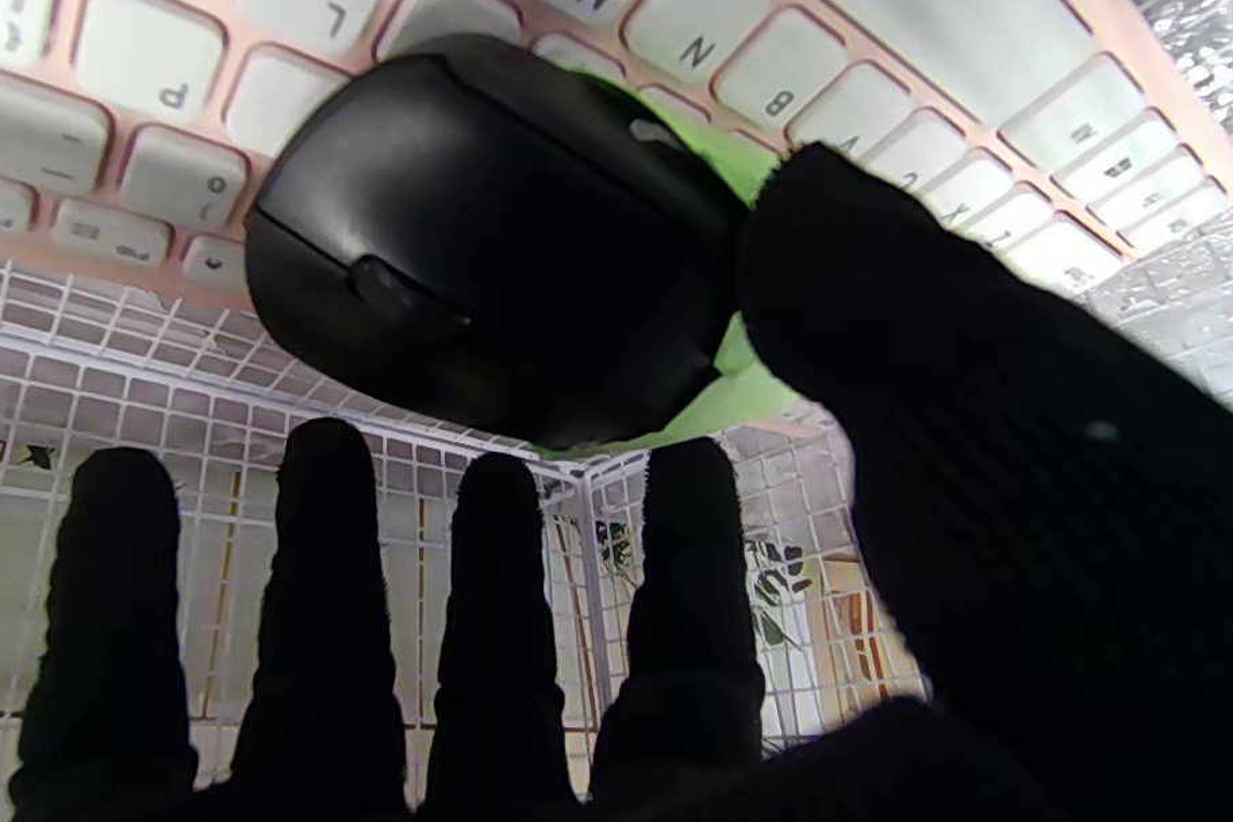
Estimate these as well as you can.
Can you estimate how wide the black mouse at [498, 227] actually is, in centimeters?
6.6 cm
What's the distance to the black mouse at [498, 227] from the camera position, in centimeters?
9.6 cm
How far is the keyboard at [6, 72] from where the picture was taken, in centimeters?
9.2 cm
